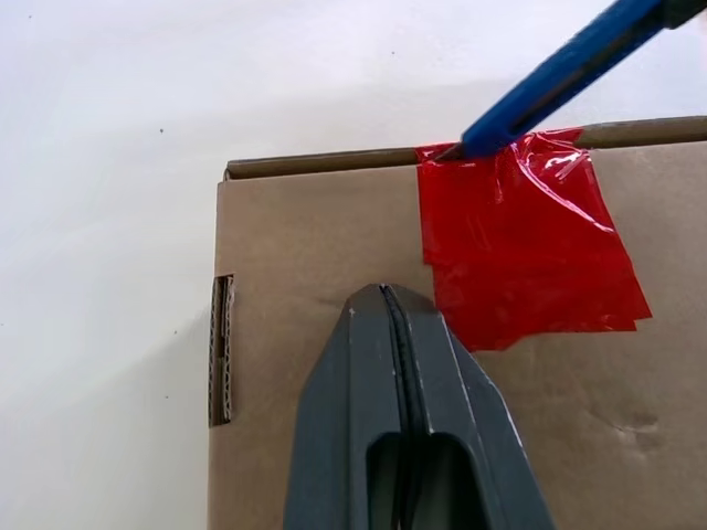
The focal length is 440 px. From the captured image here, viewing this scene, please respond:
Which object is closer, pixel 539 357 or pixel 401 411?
pixel 401 411

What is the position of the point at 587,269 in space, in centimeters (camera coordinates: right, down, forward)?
(5.5, 0.1, 10.2)

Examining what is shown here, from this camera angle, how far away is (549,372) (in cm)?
9.4

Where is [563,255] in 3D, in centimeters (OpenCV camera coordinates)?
(5.0, -0.3, 10.3)

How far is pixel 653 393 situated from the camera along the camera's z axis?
9.2cm

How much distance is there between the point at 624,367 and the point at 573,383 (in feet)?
0.04

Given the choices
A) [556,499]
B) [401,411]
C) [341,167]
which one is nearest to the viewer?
[401,411]

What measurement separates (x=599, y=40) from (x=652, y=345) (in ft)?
0.22

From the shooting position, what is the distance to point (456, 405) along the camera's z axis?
2.38 inches

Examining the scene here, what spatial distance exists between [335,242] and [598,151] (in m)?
0.07

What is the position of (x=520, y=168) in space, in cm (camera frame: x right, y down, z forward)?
(4.4, -2.6, 11.3)

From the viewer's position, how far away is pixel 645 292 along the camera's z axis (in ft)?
0.33

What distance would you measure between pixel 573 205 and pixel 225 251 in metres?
0.09

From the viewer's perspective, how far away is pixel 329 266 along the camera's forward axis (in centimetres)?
10.4

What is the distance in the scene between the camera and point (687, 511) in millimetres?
82

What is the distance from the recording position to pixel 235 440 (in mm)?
90

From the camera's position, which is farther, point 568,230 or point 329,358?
point 568,230

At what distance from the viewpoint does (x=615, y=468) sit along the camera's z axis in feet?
0.28

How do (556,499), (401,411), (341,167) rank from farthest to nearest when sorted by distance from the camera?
(341,167), (556,499), (401,411)

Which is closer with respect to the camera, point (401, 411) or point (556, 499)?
point (401, 411)

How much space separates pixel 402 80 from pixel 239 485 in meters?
0.19

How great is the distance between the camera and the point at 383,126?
0.664ft
